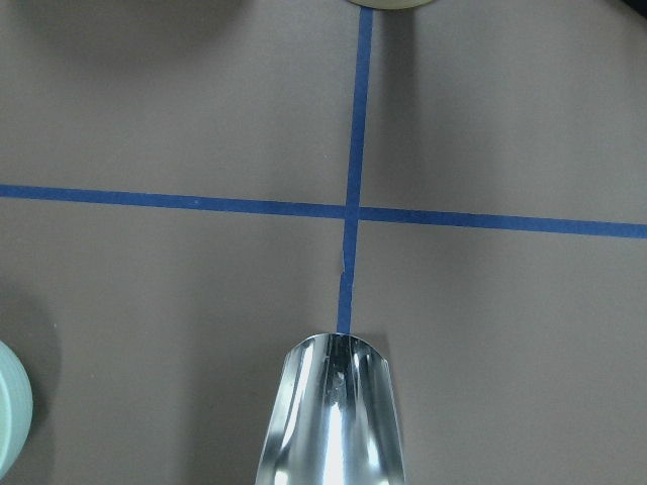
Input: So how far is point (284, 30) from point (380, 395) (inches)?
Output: 11.2 inches
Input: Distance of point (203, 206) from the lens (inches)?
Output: 14.1 inches
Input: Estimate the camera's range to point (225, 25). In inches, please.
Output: 14.4 inches
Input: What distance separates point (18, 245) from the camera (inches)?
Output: 14.4 inches
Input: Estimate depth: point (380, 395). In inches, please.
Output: 12.9 inches
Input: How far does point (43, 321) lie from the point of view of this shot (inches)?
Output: 14.2 inches
